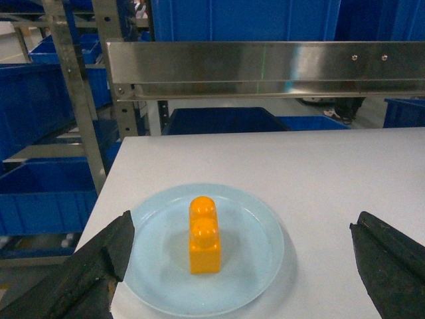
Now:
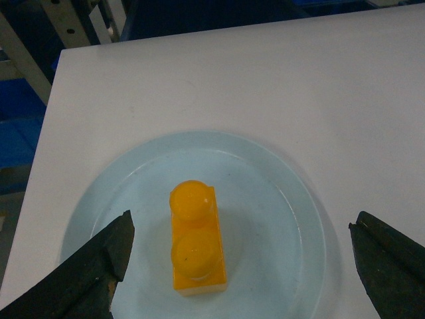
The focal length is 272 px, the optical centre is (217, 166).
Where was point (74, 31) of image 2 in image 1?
[129, 129]
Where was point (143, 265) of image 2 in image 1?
[166, 255]
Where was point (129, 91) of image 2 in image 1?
[166, 162]
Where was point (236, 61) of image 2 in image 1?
[239, 151]
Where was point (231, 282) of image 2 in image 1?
[222, 269]
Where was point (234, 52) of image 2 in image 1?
[239, 146]
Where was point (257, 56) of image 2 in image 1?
[254, 149]
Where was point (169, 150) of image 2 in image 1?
[190, 194]
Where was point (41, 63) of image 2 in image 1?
[101, 147]
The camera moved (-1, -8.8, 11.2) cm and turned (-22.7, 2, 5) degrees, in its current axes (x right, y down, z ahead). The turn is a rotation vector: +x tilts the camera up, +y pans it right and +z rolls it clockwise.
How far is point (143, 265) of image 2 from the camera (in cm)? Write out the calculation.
Match in image 1: (166, 255)
Lens distortion: small
Without the rotation = (166, 255) rotated by (22.7, -2, -5) degrees = (162, 149)
Disparity in y = 149 - 265 = -116 px
Pixels from centre = 149 - 166 = -17 px
Depth = (focal length · move down - pixels from centre · move ahead) / disparity = (272 · (-8.8) - (-17) · 11.2) / (-116) = (-2393.6 - (-190.4)) / (-116) = -2203.2 / (-116) = 19.0 cm
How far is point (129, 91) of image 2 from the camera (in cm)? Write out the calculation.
Match in image 1: (166, 162)
Lens distortion: small
Without the rotation = (166, 162) rotated by (22.7, -2, -5) degrees = (146, 53)
Disparity in y = 53 - 91 = -38 px
Pixels from centre = 53 - 166 = -113 px
Depth = (focal length · move down - pixels from centre · move ahead) / disparity = (272 · (-8.8) - (-113) · 11.2) / (-38) = (-2393.6 - (-1265.6)) / (-38) = -1128 / (-38) = 29.7 cm
